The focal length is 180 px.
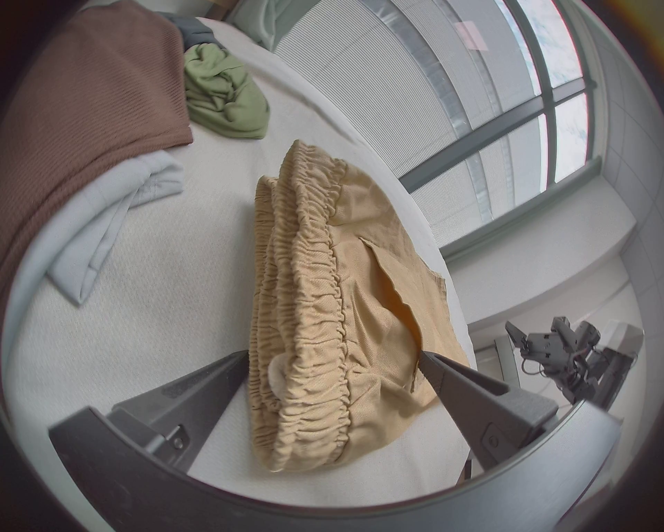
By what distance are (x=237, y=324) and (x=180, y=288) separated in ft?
0.106

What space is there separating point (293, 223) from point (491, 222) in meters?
2.161

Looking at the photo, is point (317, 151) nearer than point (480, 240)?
Yes

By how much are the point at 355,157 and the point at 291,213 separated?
407mm

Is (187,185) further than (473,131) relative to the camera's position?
No

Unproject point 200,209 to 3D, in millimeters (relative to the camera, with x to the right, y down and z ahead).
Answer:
(-76, -33, 86)

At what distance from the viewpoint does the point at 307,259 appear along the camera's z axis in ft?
0.237

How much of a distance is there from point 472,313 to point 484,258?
1.963ft

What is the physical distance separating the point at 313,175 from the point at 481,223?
7.374 feet

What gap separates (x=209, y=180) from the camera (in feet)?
0.314

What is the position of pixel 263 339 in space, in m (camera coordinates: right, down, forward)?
(-0.028, 0.030, 0.068)

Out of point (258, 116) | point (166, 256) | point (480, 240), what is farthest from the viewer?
point (480, 240)

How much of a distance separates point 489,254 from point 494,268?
16.3cm

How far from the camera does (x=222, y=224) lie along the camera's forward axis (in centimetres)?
9.3

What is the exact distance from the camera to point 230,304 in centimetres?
8.1

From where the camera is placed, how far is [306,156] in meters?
0.083

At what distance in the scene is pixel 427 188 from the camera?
128.8cm

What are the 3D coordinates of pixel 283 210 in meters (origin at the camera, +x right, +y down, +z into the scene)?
(-0.022, -0.025, 0.077)

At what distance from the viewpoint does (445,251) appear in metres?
1.747

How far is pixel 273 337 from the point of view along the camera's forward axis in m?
0.068

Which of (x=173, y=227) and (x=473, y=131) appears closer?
(x=173, y=227)

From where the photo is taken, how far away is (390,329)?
3.82 inches

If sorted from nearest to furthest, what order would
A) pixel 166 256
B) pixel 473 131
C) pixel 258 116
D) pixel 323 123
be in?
pixel 166 256 < pixel 258 116 < pixel 323 123 < pixel 473 131
